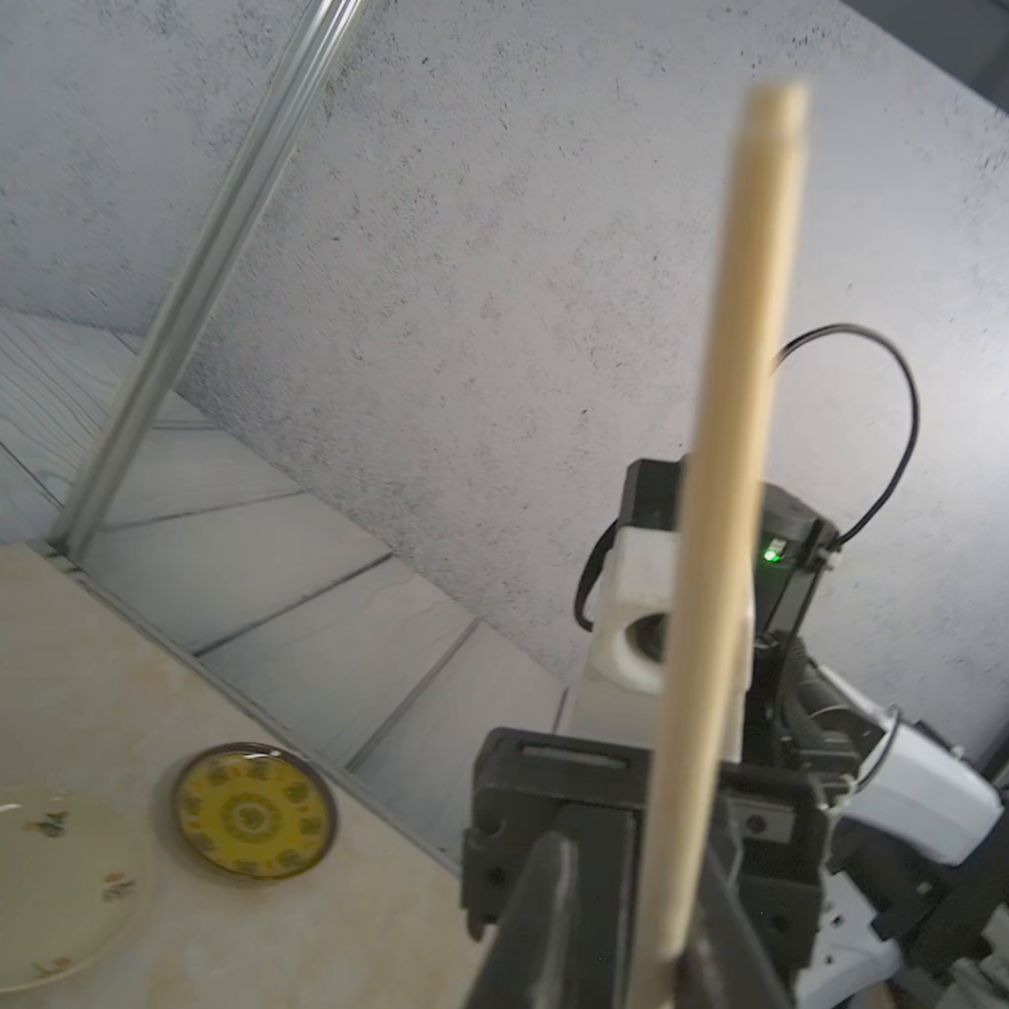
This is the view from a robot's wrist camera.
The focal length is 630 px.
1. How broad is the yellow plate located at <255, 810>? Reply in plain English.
Something like 14.7 cm.
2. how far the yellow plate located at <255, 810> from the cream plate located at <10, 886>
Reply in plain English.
Roughly 17.9 cm in a straight line.
